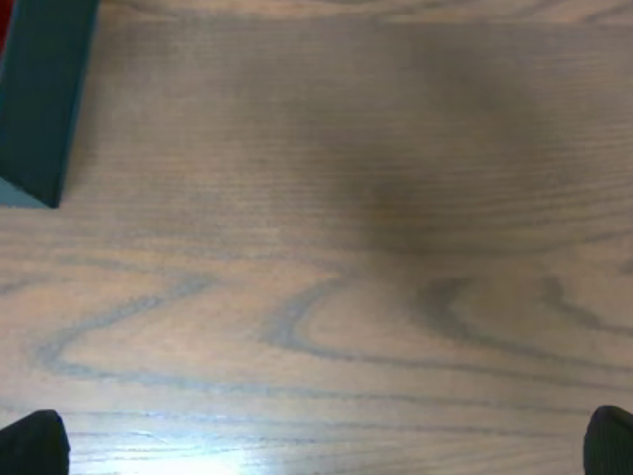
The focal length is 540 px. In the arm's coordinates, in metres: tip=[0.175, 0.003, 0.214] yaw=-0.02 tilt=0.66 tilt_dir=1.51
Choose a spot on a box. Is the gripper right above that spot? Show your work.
Box: pixel (13, 176)
Going straight down, the gripper lands at: (307, 402)
Offset right in the image ≈ -0.158 m
Offset up in the image ≈ 0.117 m
Image right, in the arm's axes = (cos(yaw), sin(yaw)) = (cos(-0.02), sin(-0.02)) = (1.000, -0.020)
Image up, in the arm's axes = (-sin(yaw), cos(yaw)) = (0.020, 1.000)
Move = offset right × image right + offset up × image up = -0.158 × (1.000, -0.020) + 0.117 × (0.020, 1.000) = (-0.156, 0.120) m
Target = tip + move = (0.175, 0.003) + (-0.156, 0.120) = (0.019, 0.123) m
Distance to move = √((-0.156)² + 0.120²) = 0.197 m
Lined up (within 0.02 m)? 0.197 ≥ 0.02, so no
